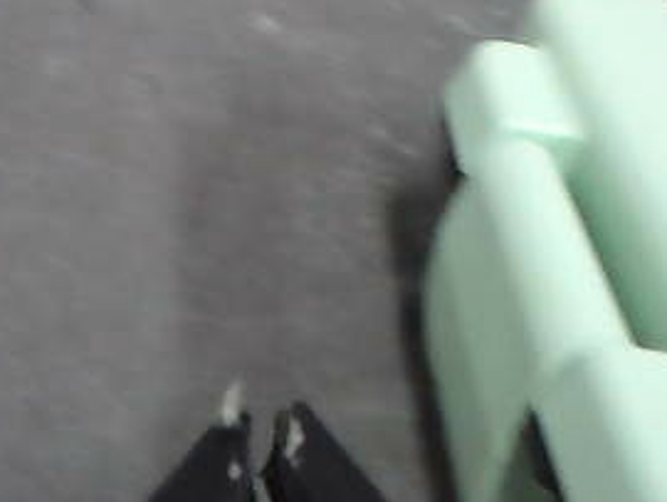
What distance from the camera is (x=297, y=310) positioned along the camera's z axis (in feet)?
1.06

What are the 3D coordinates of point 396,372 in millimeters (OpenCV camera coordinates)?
(17, 33, 314)

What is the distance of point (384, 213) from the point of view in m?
0.37

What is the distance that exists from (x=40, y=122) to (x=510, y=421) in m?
0.20

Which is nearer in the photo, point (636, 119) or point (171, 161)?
point (636, 119)

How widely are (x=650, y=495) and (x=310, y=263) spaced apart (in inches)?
6.40

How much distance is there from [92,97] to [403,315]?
136 mm

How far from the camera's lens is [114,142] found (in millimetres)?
366

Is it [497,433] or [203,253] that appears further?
[203,253]

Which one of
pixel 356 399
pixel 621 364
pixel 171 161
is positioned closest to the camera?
pixel 621 364

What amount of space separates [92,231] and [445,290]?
0.11 m

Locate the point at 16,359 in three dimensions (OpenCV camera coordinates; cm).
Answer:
(-7.9, 2.7, 27.9)

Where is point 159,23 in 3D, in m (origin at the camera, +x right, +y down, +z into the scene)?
(-0.069, -0.091, 0.438)

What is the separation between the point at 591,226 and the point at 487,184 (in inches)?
1.03

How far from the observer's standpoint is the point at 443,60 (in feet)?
1.56

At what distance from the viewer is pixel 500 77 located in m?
0.30

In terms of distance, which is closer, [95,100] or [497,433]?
[497,433]

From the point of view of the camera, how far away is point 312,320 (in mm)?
322

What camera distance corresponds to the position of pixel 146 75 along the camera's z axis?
1.327ft

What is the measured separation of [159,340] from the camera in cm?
29.8

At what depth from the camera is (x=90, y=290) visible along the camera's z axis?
1.003 ft

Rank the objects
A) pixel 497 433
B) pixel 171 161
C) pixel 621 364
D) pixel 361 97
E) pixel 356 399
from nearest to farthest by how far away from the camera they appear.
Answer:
1. pixel 621 364
2. pixel 497 433
3. pixel 356 399
4. pixel 171 161
5. pixel 361 97

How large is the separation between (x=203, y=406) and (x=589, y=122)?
121 millimetres
